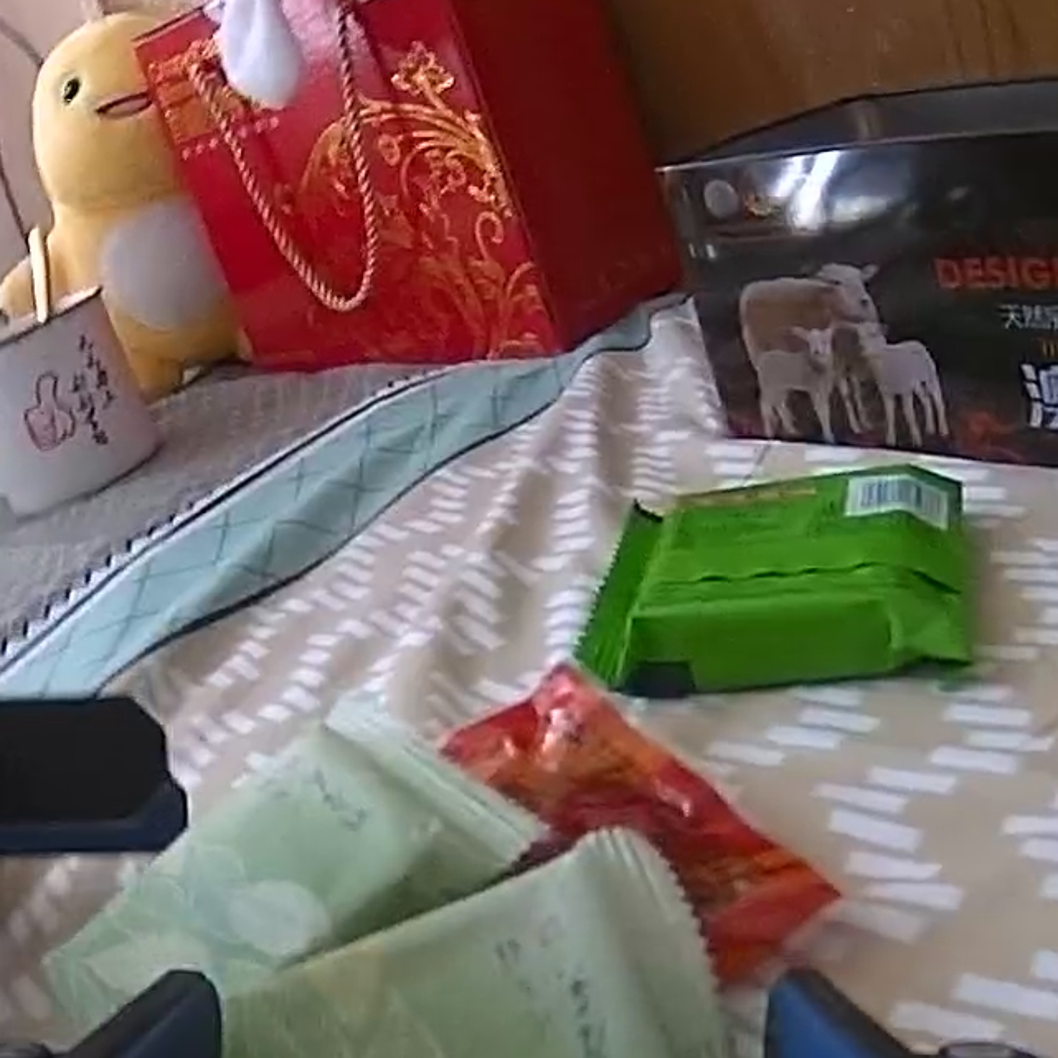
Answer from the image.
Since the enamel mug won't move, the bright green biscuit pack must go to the left in the image to meet it.
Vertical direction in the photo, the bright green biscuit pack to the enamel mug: up.
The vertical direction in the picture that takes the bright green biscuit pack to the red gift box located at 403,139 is up.
